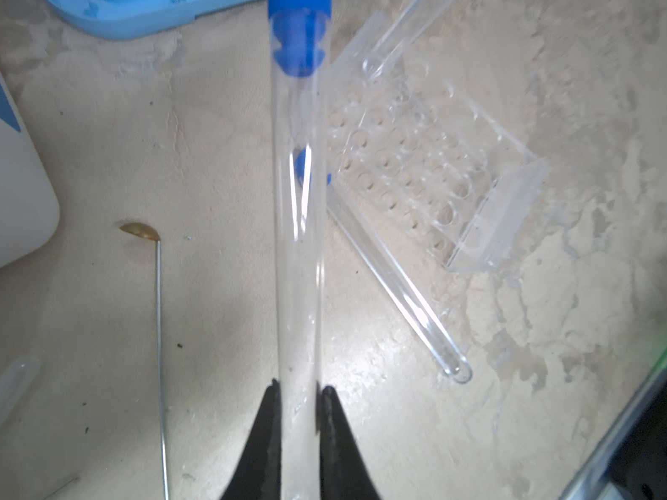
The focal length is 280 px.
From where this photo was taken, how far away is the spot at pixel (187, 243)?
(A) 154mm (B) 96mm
(A)
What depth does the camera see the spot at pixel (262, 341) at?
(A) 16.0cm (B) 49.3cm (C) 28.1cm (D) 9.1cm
(A)
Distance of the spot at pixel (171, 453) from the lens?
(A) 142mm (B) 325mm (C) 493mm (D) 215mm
(A)
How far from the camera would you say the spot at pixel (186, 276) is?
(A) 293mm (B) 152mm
(B)
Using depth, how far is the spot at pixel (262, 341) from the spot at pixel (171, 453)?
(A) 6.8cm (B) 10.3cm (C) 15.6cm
(A)
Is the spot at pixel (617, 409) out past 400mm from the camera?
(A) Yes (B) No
(B)
